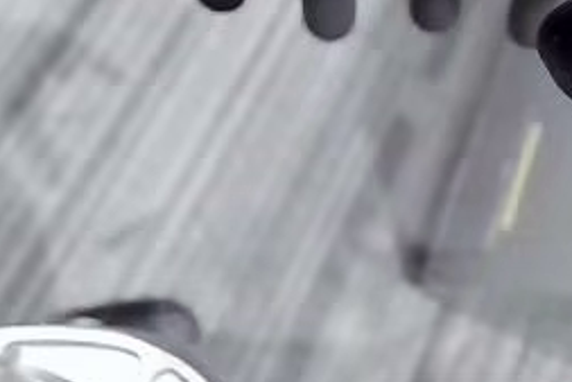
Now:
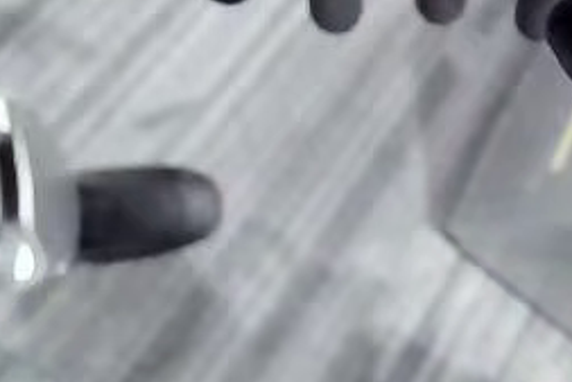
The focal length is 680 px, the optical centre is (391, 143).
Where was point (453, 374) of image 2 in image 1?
out of view
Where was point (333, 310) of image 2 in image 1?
out of view
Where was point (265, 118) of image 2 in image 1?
[226, 213]
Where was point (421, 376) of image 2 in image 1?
out of view
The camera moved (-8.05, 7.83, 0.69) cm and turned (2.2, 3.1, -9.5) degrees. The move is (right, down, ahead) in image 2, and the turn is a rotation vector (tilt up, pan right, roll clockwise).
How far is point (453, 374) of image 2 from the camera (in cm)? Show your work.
Match in image 1: out of view, so can't triangulate
Depth ~ 63.4 cm
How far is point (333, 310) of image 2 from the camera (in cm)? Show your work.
Match in image 1: out of view, so can't triangulate
Depth ~ 58.9 cm
